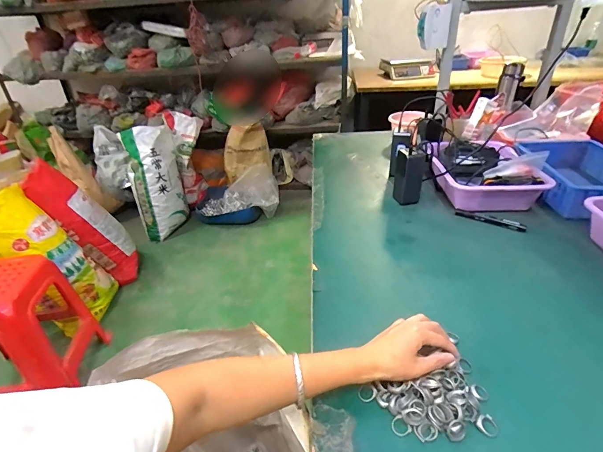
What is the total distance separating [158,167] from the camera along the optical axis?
2141 mm

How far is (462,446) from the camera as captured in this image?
40.6 cm

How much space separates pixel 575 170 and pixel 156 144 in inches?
81.53

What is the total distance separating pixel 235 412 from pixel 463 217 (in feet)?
2.232

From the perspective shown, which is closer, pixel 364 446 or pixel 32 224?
pixel 364 446

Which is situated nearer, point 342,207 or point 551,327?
point 551,327

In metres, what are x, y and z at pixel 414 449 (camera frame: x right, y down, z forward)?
(0.128, 0.253, 0.406)

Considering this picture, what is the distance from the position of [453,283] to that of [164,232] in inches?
78.10

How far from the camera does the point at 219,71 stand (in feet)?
7.914

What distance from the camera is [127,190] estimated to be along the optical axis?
241.7 cm

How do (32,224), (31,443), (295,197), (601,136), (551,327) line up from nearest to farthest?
(31,443), (551,327), (601,136), (32,224), (295,197)

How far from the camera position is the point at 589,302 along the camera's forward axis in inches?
23.30

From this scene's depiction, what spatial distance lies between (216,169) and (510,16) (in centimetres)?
216.7

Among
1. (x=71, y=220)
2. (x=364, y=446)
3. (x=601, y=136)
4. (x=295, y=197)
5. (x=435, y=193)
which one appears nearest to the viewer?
(x=364, y=446)

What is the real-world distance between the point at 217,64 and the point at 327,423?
2448mm

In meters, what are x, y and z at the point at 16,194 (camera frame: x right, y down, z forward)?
(-1.184, -0.132, 1.438)

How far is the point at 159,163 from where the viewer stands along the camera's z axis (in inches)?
85.32

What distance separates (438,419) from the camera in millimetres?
413

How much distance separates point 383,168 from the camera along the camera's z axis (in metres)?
1.113

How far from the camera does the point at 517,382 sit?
476mm

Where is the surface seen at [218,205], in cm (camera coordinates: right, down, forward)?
(-57.4, -13.8, 241.0)

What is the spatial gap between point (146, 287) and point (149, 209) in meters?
0.538

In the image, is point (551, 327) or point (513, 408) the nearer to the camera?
point (513, 408)
